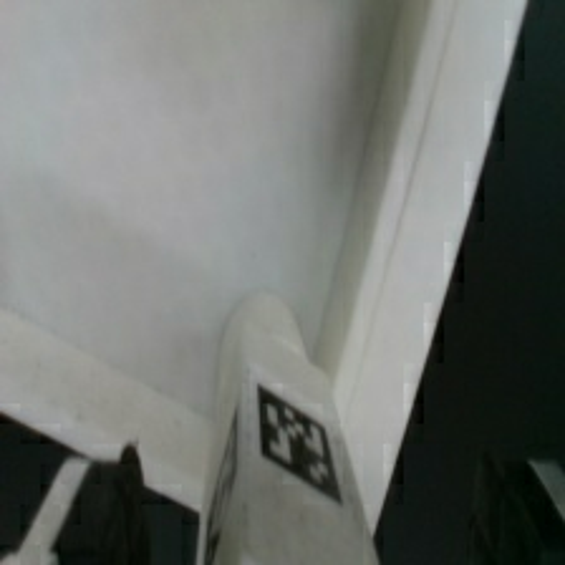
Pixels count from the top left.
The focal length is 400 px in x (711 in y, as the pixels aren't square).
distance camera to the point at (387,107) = 135 mm
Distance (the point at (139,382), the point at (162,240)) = 32 mm
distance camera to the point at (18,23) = 127 mm
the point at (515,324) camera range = 167 mm
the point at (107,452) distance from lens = 127 mm
